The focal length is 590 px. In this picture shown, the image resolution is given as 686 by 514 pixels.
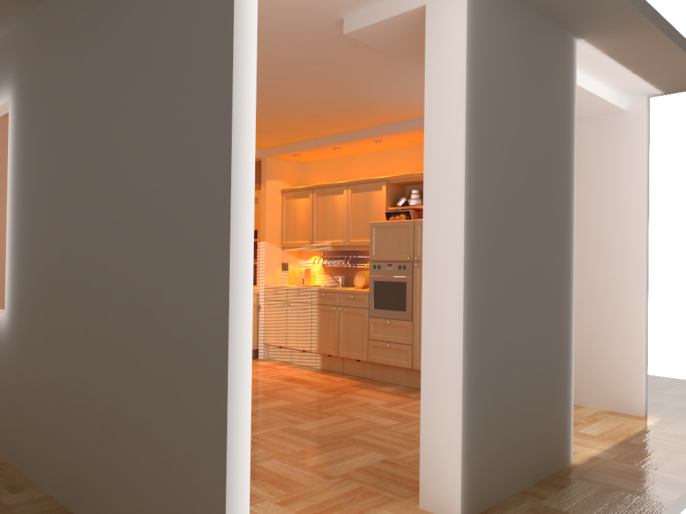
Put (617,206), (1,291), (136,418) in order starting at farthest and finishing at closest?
(1,291) > (617,206) > (136,418)

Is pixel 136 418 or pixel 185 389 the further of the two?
pixel 136 418

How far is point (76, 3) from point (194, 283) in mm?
1806

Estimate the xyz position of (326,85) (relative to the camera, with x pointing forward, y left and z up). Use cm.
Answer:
(484, 13, 140)

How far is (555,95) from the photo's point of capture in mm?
3591

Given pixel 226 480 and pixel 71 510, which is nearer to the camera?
pixel 226 480

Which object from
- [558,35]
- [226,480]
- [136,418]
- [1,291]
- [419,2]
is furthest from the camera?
[1,291]

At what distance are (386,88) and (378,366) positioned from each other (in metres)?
2.94

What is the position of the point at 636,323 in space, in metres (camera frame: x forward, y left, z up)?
(5.01, -2.48, -0.56)

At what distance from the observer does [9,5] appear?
3.40 m

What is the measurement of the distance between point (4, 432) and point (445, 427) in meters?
2.74

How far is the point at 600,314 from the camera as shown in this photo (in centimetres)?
523

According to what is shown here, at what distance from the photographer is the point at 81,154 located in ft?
9.64

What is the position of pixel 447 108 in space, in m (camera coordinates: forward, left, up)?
(2.97, -0.52, 0.74)

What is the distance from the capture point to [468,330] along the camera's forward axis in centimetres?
292

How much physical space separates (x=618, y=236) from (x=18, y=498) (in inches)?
188

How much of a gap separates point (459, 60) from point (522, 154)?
0.69 metres

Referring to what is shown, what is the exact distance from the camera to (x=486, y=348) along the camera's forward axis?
3040 millimetres

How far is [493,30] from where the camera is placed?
10.1ft

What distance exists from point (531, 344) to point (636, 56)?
2.21 m

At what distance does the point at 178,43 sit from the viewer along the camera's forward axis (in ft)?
7.53

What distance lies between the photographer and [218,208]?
2.08 metres

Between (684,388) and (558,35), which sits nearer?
(558,35)
